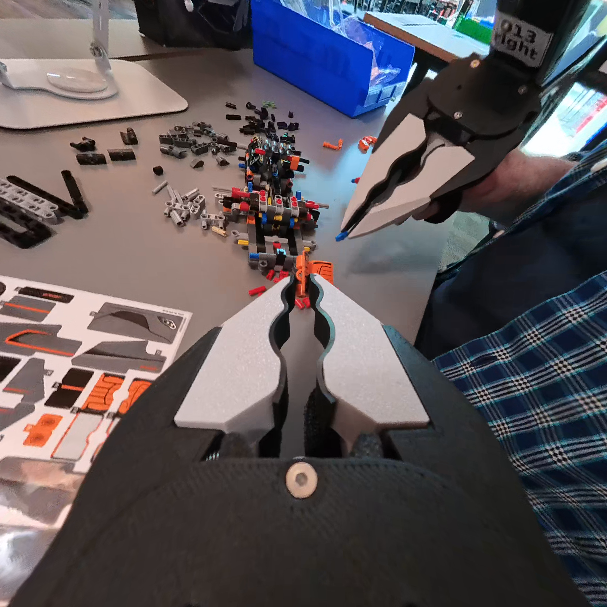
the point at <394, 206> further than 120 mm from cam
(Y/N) Y
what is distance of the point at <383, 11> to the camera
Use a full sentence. The depth of the point at <383, 11> is 4266 mm.
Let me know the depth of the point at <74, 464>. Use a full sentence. The photo places the point at <74, 464> at a depth of 135 mm.
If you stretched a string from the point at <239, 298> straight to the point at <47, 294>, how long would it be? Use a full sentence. The point at <47, 294> lies at a distance from the point at <239, 298> of about 134 mm.
